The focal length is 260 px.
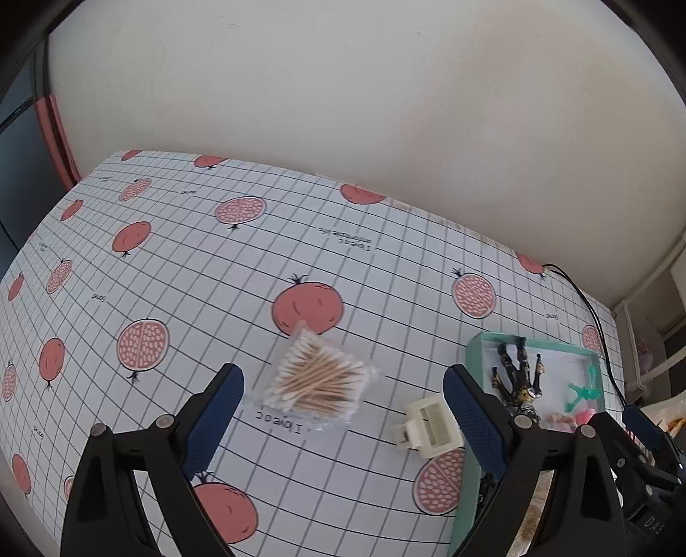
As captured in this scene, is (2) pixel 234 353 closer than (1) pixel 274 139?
Yes

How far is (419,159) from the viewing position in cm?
38.0

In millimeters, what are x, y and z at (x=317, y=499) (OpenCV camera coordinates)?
(-20, 166, 166)

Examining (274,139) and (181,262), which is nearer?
(181,262)

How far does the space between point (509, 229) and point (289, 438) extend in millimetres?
477

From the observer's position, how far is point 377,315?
266mm

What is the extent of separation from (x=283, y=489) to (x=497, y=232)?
1.654 ft

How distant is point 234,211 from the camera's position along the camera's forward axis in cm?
33.0

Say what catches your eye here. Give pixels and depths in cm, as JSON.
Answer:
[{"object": "tablecloth", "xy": [172, 266], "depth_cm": 27.1}, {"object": "cotton swab bag", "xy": [320, 381], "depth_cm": 19.8}]

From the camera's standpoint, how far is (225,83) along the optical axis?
349mm

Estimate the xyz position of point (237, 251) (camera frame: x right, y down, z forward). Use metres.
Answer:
(-0.123, -0.051, 0.292)

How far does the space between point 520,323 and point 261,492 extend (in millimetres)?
343

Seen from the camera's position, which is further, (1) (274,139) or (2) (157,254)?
(1) (274,139)

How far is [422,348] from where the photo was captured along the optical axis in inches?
9.91

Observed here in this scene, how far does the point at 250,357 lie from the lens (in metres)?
0.228

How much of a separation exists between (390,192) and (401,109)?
0.157 meters

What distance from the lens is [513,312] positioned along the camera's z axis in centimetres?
28.9

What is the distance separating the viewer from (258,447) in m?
0.185
